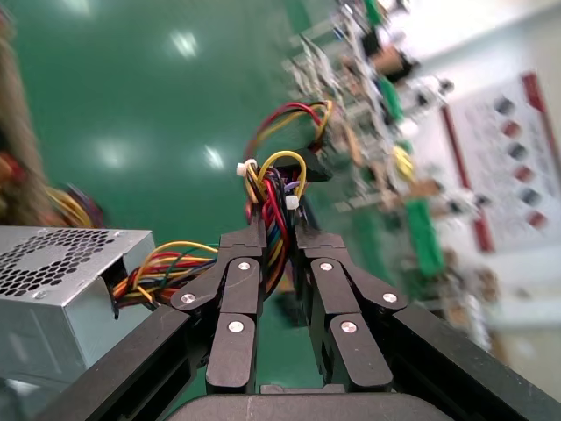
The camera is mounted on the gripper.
Quick check: how far is point (244, 249) from point (544, 193)? [m]
Answer: 4.33 m
Quick check: how far is point (366, 351) from point (475, 202)? [m]
Answer: 4.26 m
Quick check: how far is point (205, 284) from point (443, 46)? [m]
Answer: 4.38 m
Guess how far point (366, 351) is from the lens. [m]
Answer: 0.08 m
How far from the camera would you say point (244, 249) is? [m]
Answer: 0.13 m
How far is point (443, 46) from where the picture was taken? [m]
Answer: 3.85 m
Report the depth value at point (544, 193). [m]
Answer: 3.70 m
Which is more close to camera, point (482, 217) or point (205, 284)?
Answer: Point (205, 284)
